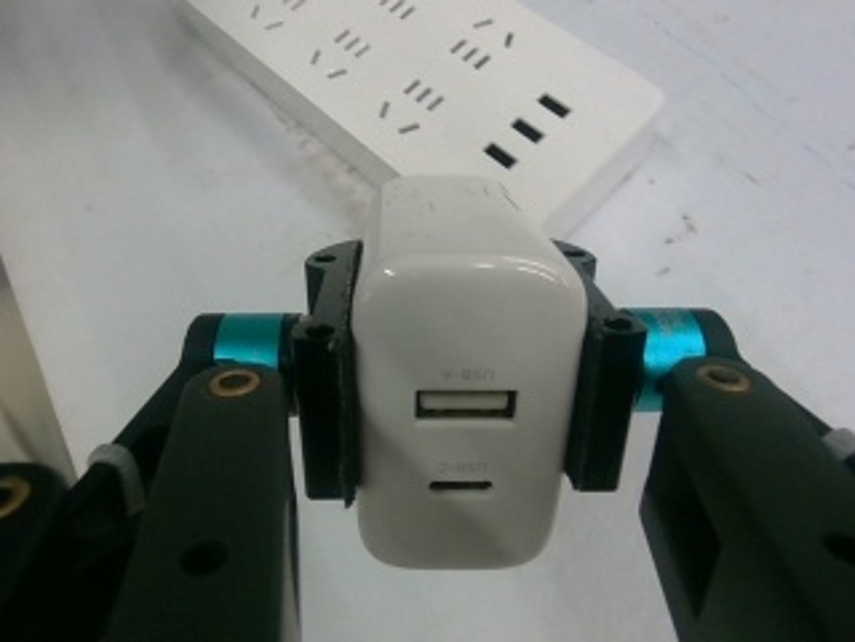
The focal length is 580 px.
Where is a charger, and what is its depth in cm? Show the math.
Position in the image: (460, 362)
Edges: (356, 361), (576, 389)
Apparent span = √((576 - 356)² + (389 - 361)²) = 222 px
Actual span ≈ 3.2 cm
Depth = focal length × actual span / apparent span = 580 × 3.2 / 222 = 8.4 cm
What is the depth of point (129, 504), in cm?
7.0
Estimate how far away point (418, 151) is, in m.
0.211
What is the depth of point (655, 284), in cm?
20.9
